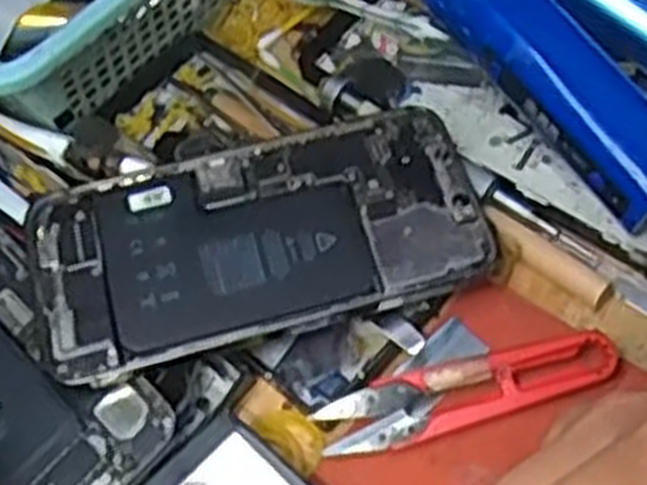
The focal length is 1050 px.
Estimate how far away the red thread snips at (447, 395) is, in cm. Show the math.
Edge pixels: (323, 451), (620, 355)
Physical span: about 10.6 cm
Span in pixels = sqrt((620 - 323)^2 + (451 - 355)^2) = 312 px
Depth = focal length * physical span / span in pixels = 1050 * 10.6 / 312 = 35.7 cm
